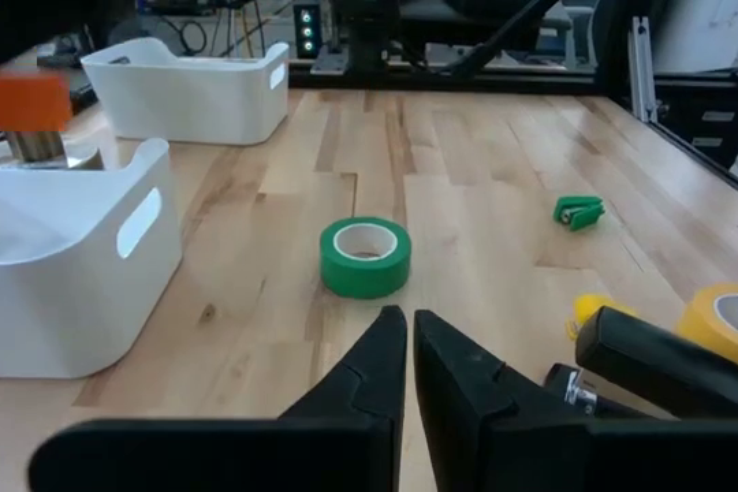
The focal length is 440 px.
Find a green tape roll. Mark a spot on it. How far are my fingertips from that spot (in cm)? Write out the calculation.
Where the fingertips would meet: at (409, 328), depth ≈ 11.0 cm
Green tape roll: at (362, 241), depth ≈ 31.3 cm
Ahead = object depth - fingertip depth = 31.3 - 11.0 = 20.3 cm
Right of the fingertips ≈ -1.4 cm
Down from the fingertips ≈ -2.6 cm
Total distance = sqrt(ahead^2 + right^2 + down^2) = sqrt(20.3^2 + (-1.4)^2 + (-2.6)^2) = 20.5 cm
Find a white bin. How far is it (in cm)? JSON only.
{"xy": [38, 321], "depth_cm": 19.9}
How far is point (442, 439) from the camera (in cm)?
8.0
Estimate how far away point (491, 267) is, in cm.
31.6
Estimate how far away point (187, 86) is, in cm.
44.3
